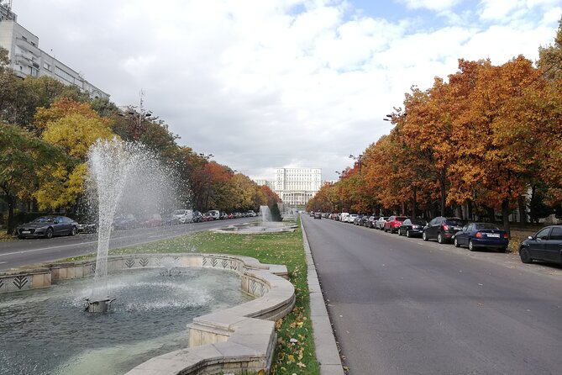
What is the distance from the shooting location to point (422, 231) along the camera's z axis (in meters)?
30.0

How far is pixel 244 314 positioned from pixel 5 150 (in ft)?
72.2

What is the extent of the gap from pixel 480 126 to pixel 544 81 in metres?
4.13

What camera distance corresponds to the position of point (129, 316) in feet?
22.2

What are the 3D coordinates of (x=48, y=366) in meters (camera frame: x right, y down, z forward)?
(-2.64, 2.03, 4.55)

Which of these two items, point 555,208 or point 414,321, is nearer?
point 414,321

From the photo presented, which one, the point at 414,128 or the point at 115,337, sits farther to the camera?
the point at 414,128

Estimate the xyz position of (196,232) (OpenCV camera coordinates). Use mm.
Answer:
(-5963, 3159, 28125)

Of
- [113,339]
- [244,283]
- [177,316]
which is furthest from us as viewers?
[244,283]

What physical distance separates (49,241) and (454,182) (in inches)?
974

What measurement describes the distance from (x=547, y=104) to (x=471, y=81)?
13.2 m

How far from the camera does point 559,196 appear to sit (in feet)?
68.3

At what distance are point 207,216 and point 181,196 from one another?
20.1ft

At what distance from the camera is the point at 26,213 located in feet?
100

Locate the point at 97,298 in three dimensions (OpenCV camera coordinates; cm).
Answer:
(-324, 196, 705)

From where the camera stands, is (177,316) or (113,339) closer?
(113,339)

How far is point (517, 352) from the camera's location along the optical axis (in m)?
5.08

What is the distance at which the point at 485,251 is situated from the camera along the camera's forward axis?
773 inches

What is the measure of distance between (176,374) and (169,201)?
214 ft

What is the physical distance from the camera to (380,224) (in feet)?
137

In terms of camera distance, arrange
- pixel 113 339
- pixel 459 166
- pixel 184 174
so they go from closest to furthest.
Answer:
1. pixel 113 339
2. pixel 459 166
3. pixel 184 174

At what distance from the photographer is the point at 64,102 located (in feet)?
121

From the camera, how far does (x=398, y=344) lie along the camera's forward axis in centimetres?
540
